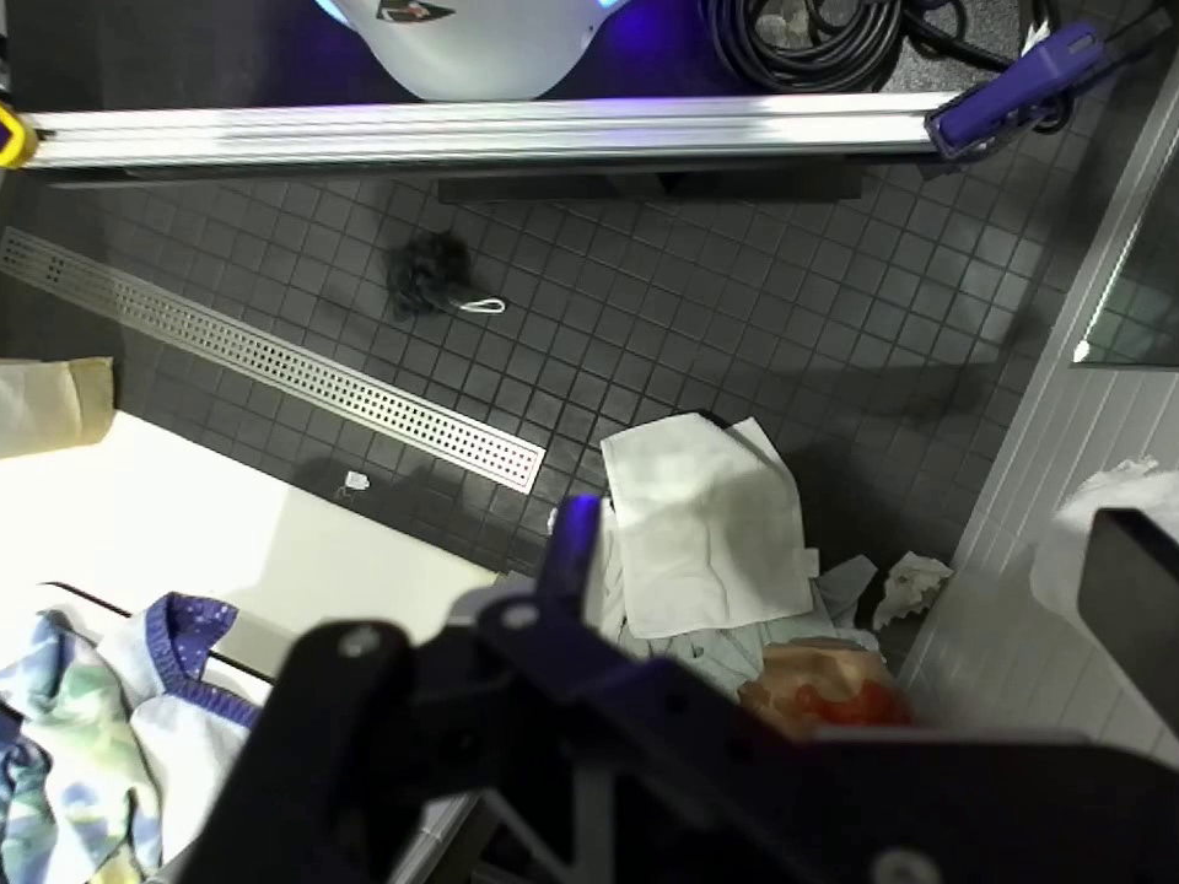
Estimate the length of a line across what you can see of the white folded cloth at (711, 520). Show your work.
Physical span ≈ 31.1 cm
Edges: (695, 413), (728, 629)
Span in the image = √((728 - 695)² + (629 - 413)²) = 219 px
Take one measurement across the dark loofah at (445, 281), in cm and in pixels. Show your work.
Physical span ≈ 11.7 cm
Edges: (443, 232), (447, 312)
Span in the image = √((447 - 443)² + (312 - 232)²) = 80 px
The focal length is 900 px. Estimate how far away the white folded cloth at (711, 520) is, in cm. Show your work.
Depth = focal length × physical span / span in the image = 900 × 31.1 / 219 = 127.8 cm
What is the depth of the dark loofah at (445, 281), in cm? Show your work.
Depth = focal length × physical span / span in the image = 900 × 11.7 / 80 = 131.6 cm
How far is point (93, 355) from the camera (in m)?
1.427
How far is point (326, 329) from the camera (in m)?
1.381
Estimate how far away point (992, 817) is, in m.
0.085
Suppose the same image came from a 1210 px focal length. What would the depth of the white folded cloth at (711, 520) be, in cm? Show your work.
Depth = focal length × physical span / span in the image = 1210 × 31.1 / 219 = 171.8 cm
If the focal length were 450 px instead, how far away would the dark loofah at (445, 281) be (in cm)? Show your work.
Depth = focal length × physical span / span in the image = 450 × 11.7 / 80 = 65.8 cm
